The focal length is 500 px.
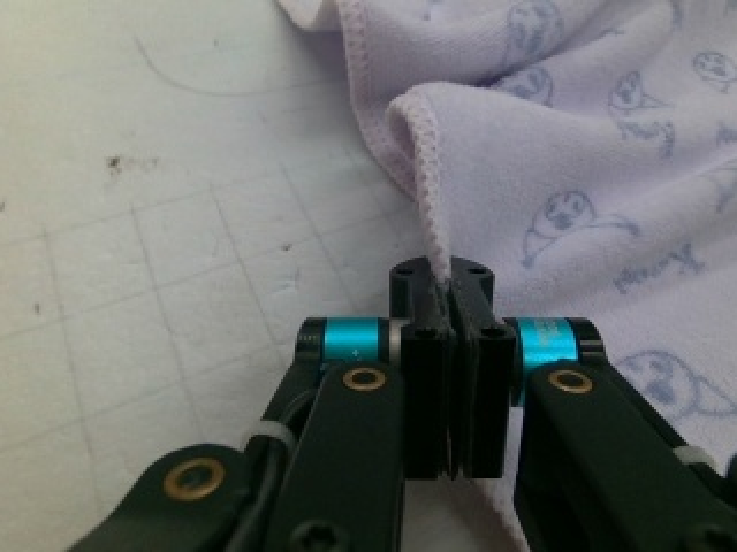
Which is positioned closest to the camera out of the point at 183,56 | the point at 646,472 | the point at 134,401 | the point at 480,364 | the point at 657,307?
the point at 646,472

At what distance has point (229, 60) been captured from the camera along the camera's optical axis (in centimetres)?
16.2

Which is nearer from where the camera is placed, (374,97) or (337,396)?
(337,396)

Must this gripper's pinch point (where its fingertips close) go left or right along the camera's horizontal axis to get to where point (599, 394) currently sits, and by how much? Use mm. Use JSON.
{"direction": "right", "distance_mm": 17}

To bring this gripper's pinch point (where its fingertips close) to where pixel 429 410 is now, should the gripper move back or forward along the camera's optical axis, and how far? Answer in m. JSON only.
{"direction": "back", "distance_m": 0.036}

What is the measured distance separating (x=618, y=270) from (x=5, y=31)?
192mm

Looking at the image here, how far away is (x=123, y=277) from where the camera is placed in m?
0.116

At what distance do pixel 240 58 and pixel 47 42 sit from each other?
58 millimetres

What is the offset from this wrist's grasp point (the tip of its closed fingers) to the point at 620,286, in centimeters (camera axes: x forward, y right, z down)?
(0.5, 4.7, -0.5)

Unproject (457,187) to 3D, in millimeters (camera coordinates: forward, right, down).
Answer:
(106, 19, -19)

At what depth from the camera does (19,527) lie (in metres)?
0.088

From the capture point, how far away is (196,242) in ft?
0.405

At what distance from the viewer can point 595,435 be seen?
0.194ft

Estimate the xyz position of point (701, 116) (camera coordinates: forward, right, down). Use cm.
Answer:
(16.3, 11.2, -5.4)

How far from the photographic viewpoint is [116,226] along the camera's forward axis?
0.123 m

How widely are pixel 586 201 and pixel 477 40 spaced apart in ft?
0.177

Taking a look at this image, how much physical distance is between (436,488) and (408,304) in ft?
0.113

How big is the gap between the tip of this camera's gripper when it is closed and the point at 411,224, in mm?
30

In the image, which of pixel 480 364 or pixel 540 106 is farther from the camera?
pixel 540 106

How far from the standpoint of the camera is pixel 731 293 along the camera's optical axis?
0.134 m

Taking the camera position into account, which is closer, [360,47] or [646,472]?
[646,472]

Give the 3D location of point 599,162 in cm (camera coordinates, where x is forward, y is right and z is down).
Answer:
(13.2, 6.2, -3.1)

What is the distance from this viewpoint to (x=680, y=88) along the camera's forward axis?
175 mm

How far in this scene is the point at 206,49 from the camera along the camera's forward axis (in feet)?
0.537

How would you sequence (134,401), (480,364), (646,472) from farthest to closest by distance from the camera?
(134,401) → (480,364) → (646,472)

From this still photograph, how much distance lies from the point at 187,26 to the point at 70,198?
79 mm

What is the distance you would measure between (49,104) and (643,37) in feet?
0.631
